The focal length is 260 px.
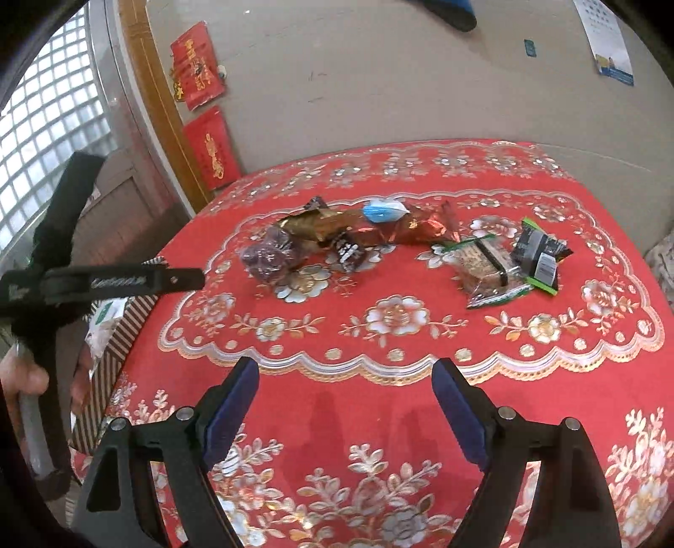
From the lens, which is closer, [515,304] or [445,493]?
[445,493]

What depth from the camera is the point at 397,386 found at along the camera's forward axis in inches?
6.49

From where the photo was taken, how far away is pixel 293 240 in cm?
28.1

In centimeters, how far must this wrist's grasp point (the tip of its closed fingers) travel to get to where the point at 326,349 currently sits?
7.4

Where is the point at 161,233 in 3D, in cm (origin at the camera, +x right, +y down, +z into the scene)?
(-57.5, -18.0, 66.0)

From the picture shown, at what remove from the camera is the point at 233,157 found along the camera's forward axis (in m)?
0.655

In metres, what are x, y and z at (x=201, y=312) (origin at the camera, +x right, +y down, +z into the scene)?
(-0.169, 0.027, 0.274)

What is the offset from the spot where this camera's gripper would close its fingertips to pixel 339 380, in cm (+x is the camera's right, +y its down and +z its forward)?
(-0.4, 2.8, 5.0)

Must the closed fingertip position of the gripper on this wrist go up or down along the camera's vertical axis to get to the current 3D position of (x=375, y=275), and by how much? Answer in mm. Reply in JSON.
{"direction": "up", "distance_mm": 50}

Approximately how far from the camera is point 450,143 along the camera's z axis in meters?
0.492

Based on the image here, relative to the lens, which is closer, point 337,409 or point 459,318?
point 337,409

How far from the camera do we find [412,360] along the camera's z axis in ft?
0.576

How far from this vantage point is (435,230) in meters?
0.239

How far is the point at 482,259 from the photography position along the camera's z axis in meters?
0.195

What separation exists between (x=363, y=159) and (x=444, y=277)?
1.320 feet

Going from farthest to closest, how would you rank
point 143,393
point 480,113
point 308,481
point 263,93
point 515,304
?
point 263,93
point 480,113
point 143,393
point 515,304
point 308,481

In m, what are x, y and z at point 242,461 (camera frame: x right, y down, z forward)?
(-0.072, 0.122, 0.145)

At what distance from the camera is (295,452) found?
0.146 m

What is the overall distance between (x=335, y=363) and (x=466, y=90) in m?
0.642

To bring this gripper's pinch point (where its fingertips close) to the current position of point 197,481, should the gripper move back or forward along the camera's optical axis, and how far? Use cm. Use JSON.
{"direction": "back", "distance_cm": 8.5}

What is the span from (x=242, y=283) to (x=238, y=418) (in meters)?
0.229

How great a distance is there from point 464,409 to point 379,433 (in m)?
0.085

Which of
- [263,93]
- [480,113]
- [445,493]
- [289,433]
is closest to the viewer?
[445,493]

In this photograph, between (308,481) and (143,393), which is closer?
(308,481)

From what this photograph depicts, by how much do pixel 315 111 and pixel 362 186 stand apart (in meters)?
0.341

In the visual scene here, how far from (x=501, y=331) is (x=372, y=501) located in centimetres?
14.9

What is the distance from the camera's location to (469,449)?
6.8 centimetres
